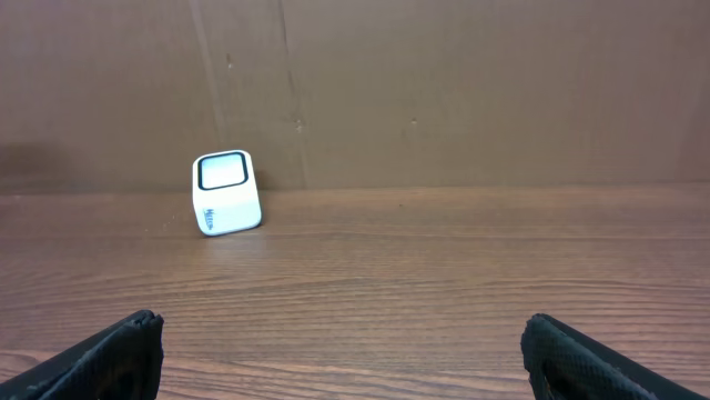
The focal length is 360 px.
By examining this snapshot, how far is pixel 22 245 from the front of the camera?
54.3 centimetres

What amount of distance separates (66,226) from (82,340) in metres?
0.331

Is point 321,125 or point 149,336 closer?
point 149,336

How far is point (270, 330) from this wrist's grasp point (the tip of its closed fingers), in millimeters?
283

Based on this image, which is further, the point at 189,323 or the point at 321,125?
the point at 321,125

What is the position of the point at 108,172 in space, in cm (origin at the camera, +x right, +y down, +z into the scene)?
(-48.5, -5.2, 71.1)

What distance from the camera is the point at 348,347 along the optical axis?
1.064 ft

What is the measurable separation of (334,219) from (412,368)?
28.0 centimetres

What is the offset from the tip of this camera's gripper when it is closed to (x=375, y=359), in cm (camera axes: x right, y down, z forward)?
(2.1, 10.4, 21.5)

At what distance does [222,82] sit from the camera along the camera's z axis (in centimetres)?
59.9

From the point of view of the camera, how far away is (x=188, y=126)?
2.109ft

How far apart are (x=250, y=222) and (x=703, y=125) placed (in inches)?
26.97

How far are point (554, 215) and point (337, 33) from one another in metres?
0.413

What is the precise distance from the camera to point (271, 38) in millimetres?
559

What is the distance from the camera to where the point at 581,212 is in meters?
0.507

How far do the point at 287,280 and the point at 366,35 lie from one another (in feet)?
1.225

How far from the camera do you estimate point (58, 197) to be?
2.359 feet

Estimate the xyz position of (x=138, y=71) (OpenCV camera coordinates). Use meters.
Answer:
(-0.367, -0.217, 0.612)

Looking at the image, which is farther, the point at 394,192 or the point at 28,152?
the point at 28,152

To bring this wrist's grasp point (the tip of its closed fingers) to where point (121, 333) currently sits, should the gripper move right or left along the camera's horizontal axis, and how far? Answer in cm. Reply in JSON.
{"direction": "left", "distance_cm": 5.1}

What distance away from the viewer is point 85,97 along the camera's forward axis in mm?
647

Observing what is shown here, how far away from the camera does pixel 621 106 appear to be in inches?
20.93

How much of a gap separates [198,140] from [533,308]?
587 millimetres

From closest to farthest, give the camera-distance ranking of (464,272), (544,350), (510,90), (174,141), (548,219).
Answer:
(544,350)
(464,272)
(548,219)
(510,90)
(174,141)

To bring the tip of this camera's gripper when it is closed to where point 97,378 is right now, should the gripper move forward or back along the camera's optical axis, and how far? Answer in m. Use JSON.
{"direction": "back", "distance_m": 0.024}

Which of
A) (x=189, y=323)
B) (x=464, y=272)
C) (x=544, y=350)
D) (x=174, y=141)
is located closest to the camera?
(x=544, y=350)

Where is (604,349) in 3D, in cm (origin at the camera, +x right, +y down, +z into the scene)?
(5.1, 3.0, 7.2)
